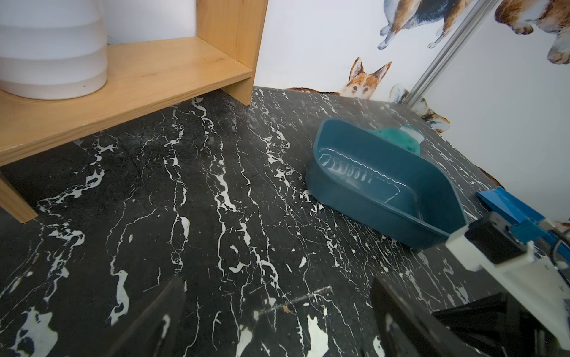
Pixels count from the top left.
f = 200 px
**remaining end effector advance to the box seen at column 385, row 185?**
around 0.276 meters

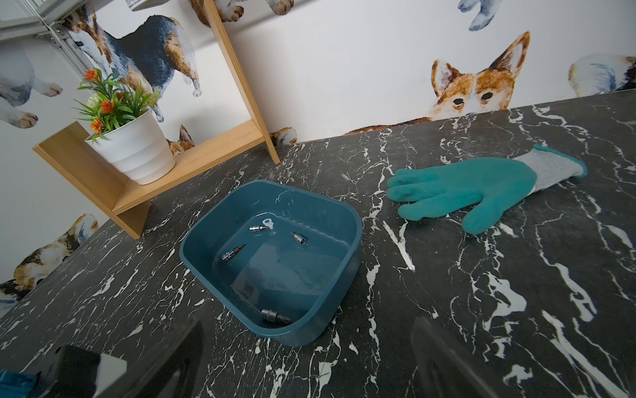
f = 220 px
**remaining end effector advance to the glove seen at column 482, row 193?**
around 0.199 meters

